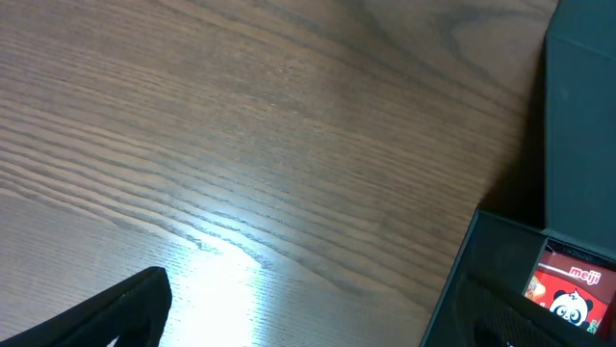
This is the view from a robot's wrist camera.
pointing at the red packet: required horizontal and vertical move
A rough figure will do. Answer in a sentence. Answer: For a straight-on approach to the red packet, shift the end effector 18 cm to the right and 9 cm down.
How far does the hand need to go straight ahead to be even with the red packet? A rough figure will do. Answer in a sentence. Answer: The fingertips would come level with the red packet after a forward move of 9 cm.
